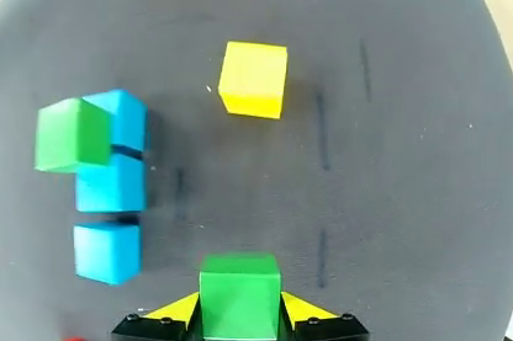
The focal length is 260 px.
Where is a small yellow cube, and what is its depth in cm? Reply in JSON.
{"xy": [250, 88], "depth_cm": 11.7}
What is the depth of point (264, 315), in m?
0.092
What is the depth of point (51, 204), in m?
0.158
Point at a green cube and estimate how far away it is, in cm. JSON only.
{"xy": [239, 283], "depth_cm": 9.1}
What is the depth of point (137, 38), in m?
0.150
